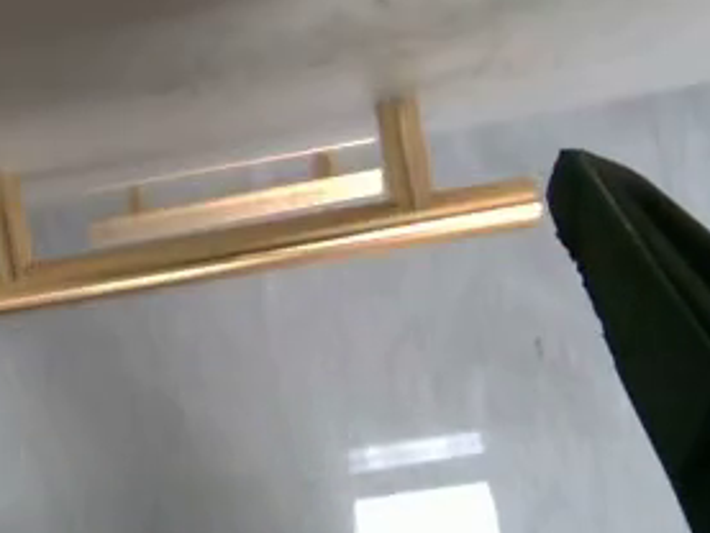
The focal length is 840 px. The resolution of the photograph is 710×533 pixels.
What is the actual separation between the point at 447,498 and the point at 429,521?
0.075 feet

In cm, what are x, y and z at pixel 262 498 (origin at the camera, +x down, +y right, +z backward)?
(18.3, -7.5, -67.1)

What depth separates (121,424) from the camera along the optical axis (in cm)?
65.5

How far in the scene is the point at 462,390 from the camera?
67.3cm

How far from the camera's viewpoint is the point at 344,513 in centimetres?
67.8

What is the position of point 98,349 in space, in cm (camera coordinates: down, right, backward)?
(6.8, -20.5, -64.8)

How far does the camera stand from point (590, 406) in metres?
0.686

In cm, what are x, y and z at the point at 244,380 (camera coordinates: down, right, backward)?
(8.9, -8.8, -65.7)

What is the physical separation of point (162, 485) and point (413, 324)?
23.6 cm

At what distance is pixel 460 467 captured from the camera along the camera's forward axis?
26.90 inches

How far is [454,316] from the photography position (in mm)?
666

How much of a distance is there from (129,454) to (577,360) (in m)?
0.353

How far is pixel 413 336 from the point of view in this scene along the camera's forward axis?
66.4 cm

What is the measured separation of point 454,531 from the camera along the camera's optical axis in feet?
2.255

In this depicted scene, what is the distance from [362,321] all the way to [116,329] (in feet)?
0.634

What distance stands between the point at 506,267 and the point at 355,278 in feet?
0.372

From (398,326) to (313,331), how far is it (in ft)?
0.211

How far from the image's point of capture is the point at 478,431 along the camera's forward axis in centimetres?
67.9
